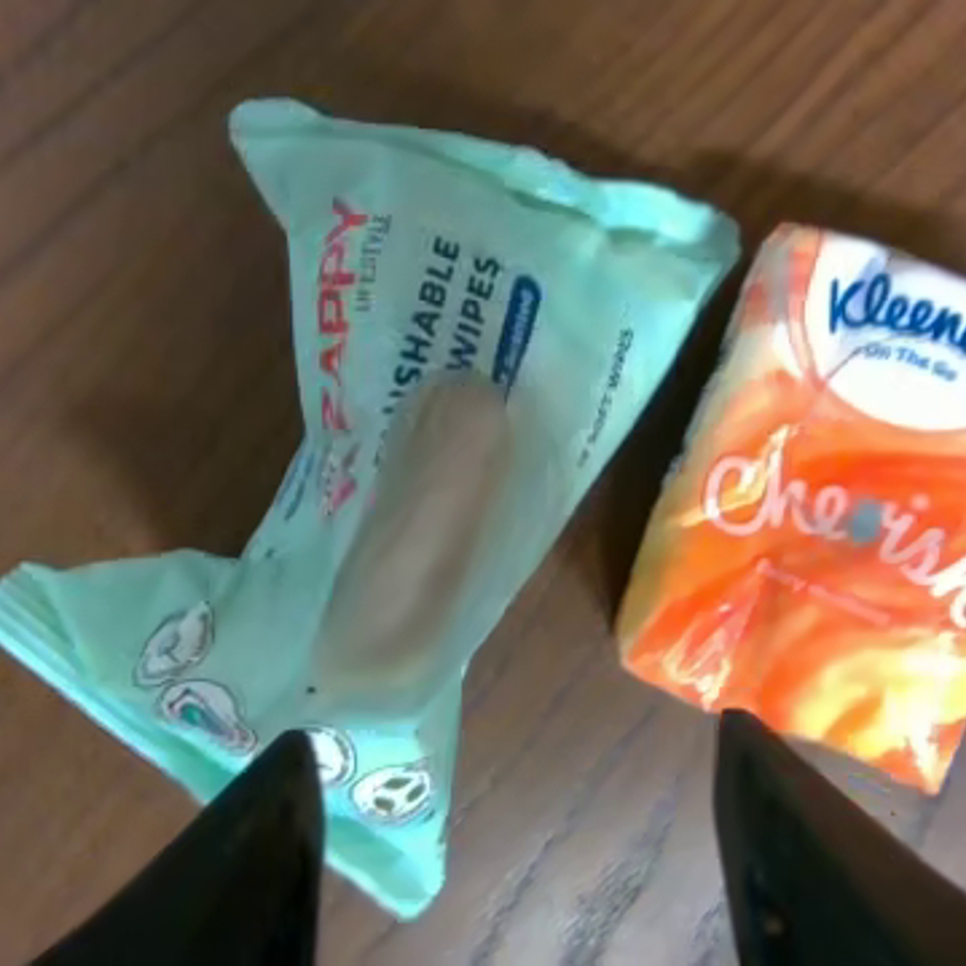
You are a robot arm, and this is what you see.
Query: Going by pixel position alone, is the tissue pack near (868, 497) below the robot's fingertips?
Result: no
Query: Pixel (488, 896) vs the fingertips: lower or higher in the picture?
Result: lower
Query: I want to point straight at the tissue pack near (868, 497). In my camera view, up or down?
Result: up
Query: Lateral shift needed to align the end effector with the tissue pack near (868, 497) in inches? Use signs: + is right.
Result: 2.2
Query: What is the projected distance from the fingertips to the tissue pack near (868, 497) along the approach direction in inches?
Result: 1.9
